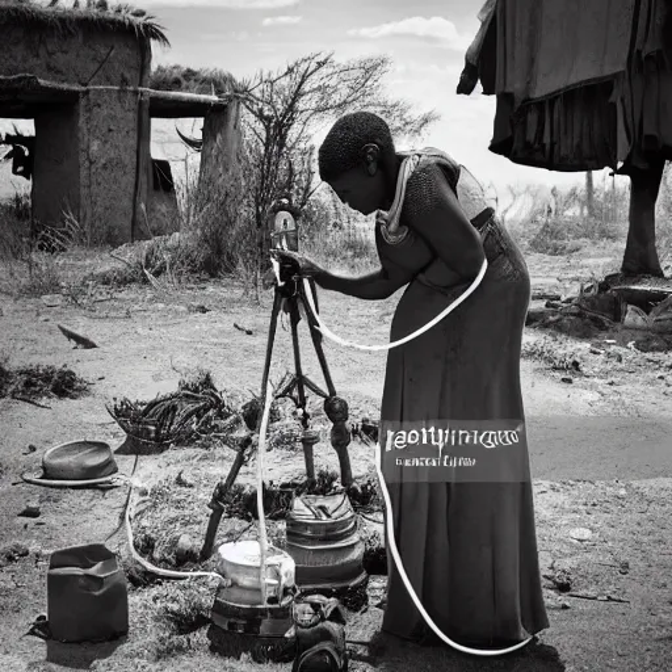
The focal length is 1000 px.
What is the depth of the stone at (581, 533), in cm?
428.9
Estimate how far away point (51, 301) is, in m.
8.992
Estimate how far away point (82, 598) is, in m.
3.244
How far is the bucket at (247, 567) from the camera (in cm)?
323.0
